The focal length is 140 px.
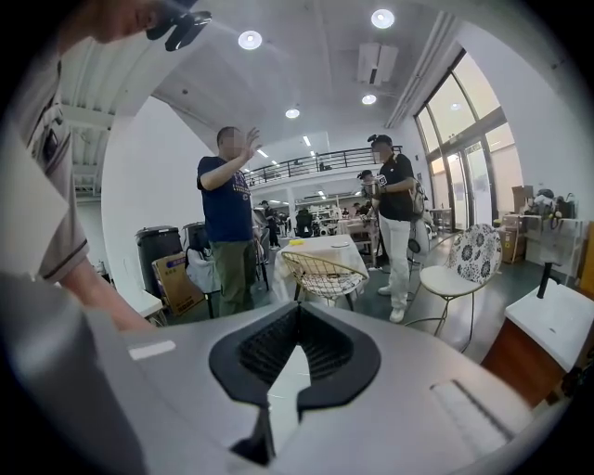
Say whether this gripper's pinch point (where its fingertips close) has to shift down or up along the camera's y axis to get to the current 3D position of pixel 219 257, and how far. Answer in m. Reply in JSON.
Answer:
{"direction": "down", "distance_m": 0.106}

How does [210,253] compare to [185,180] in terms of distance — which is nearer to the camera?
[210,253]

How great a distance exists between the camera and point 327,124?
5.156 meters

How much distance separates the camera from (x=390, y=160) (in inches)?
41.07

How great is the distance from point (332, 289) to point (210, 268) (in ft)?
3.411

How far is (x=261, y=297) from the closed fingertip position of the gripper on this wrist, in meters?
1.745

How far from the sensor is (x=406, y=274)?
0.959 meters

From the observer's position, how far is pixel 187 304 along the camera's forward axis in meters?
1.308

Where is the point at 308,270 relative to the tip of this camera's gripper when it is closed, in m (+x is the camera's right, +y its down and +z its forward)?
(0.062, 0.217, 0.884)

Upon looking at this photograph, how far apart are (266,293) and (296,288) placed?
69.3 cm

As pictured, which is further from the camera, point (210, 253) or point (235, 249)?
point (210, 253)

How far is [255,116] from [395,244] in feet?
22.221

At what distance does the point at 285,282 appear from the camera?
3.675 feet

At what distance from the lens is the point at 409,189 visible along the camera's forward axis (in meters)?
0.969

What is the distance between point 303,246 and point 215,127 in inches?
281.93

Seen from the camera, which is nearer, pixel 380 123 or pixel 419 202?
pixel 419 202

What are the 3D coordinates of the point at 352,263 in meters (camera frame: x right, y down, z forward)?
(0.359, 0.209, 0.935)

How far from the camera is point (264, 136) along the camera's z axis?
18.675 feet

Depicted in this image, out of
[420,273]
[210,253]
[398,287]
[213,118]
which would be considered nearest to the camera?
[420,273]

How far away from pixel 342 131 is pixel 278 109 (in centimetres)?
285.1

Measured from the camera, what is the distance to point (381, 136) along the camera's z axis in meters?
1.058

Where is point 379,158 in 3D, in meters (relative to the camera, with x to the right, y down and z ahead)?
(0.745, -0.718, 1.137)

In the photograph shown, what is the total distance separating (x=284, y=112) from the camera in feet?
15.339

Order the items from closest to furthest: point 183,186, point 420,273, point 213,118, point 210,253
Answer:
point 420,273 < point 210,253 < point 183,186 < point 213,118

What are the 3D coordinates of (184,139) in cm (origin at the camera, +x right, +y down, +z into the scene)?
(-239.2, -192.2, 202.9)

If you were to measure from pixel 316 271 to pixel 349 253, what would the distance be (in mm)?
270

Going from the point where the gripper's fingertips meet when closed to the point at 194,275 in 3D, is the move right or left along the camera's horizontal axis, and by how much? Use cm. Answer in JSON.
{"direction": "left", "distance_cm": 101.6}
